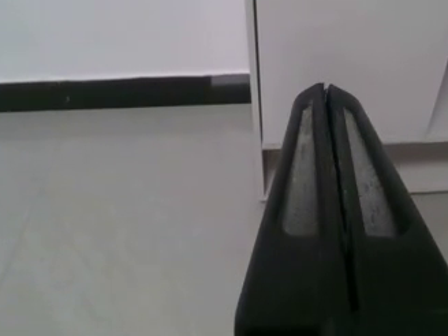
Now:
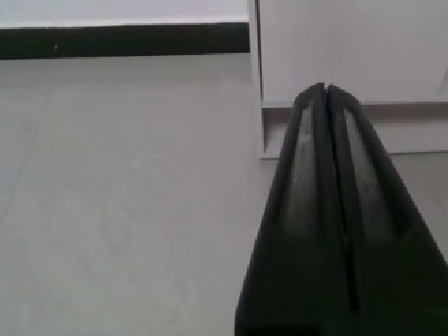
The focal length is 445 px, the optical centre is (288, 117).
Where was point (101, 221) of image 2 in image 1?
[105, 263]
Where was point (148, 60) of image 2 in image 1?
[153, 111]
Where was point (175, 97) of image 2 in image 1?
[179, 145]
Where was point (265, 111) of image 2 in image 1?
[265, 153]
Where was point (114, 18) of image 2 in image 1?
[123, 72]
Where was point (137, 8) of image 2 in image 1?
[145, 63]
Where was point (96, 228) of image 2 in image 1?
[100, 270]
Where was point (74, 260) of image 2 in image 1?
[77, 301]
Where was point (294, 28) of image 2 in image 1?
[290, 71]
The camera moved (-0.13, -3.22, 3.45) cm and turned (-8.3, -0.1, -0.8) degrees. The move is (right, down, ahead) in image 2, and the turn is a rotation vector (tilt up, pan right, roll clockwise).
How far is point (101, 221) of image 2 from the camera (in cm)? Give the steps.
Match in image 1: (105, 263)
Lens distortion: small
Without the rotation = (105, 263) rotated by (8.3, 0.1, 0.8) degrees = (111, 192)
Disparity in y = 192 - 221 = -29 px
Pixels from centre = 192 - 117 = 75 px
Depth = (focal length × move down - pixels from centre × move ahead) / disparity = (445 × (-3.22) - 75 × 3.45) / (-29) = (-1432.9 - 258.75) / (-29) = -1691.65 / (-29) = 58.3 cm
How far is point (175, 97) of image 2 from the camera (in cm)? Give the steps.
Match in image 1: (179, 145)
Lens distortion: small
Without the rotation = (179, 145) rotated by (8.3, 0.1, 0.8) degrees = (180, 79)
Disparity in y = 79 - 97 = -18 px
Pixels from centre = 79 - 117 = -38 px
Depth = (focal length × move down - pixels from centre × move ahead) / disparity = (445 × (-3.22) - (-38) × 3.45) / (-18) = (-1432.9 - (-131.1)) / (-18) = -1301.8 / (-18) = 72.3 cm
